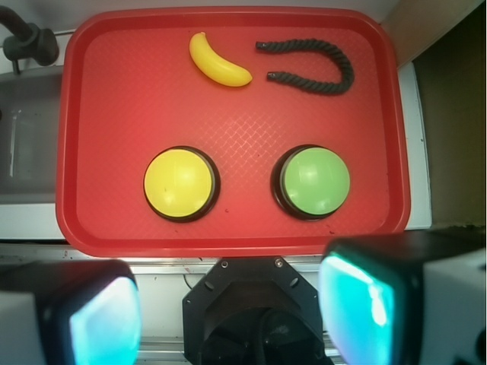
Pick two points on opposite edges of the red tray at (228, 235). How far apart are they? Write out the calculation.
Actual size ≈ 42.5 cm
Edge pixels: (59, 133), (403, 130)
Size in the image = √((403 − 59)² + (133 − 130)²) = 344 px
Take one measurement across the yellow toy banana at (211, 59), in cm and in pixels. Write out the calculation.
Actual size ≈ 8.9 cm
Edge pixels: (189, 40), (241, 86)
Size in the image = √((241 − 189)² + (86 − 40)²) = 69 px
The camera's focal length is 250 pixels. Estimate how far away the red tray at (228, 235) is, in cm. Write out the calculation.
Distance from the camera = focal length × actual size ÷ size in the image = 250 × 42.5 ÷ 344 = 30.9 cm
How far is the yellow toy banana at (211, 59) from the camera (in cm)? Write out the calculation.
Distance from the camera = focal length × actual size ÷ size in the image = 250 × 8.9 ÷ 69 = 32.2 cm
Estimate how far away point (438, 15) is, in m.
0.22
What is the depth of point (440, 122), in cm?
28.3
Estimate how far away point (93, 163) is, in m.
0.31
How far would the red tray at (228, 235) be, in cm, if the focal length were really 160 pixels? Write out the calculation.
Distance from the camera = focal length × actual size ÷ size in the image = 160 × 42.5 ÷ 344 = 19.8 cm
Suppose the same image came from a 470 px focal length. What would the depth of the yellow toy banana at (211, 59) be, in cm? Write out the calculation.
Distance from the camera = focal length × actual size ÷ size in the image = 470 × 8.9 ÷ 69 = 60.6 cm
